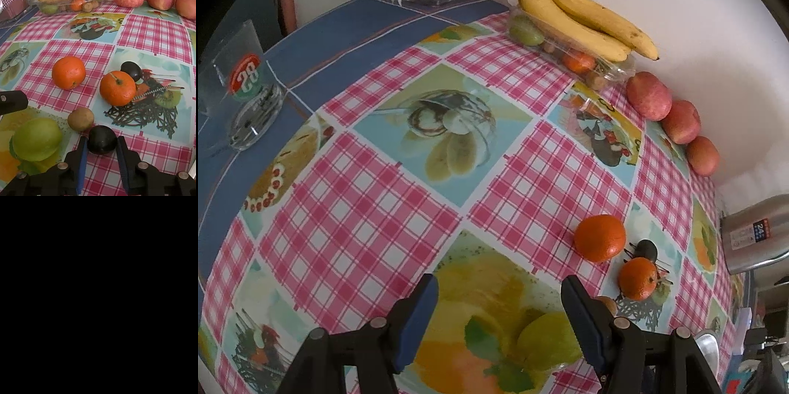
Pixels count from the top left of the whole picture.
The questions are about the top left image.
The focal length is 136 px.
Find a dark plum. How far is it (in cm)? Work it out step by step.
Location: (102, 140)
Endpoints: (87, 139), (116, 139)
Apparent span = 116 - 87 = 29 px
True span: about 2.6 cm
Depth = focal length * true span / apparent span = 136 * 2.6 / 29 = 12.2 cm
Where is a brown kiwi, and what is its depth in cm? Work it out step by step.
Location: (80, 119)
Endpoints: (69, 125), (93, 113)
Apparent span = sqrt((93 - 69)^2 + (125 - 113)^2) = 27 px
True span: about 2.6 cm
Depth = focal length * true span / apparent span = 136 * 2.6 / 27 = 13.1 cm
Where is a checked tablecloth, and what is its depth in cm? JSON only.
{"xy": [157, 27], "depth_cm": 21.1}
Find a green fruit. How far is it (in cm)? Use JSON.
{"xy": [36, 139], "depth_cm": 10.5}
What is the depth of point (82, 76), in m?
0.146
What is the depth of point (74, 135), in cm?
13.8
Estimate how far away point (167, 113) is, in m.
0.137
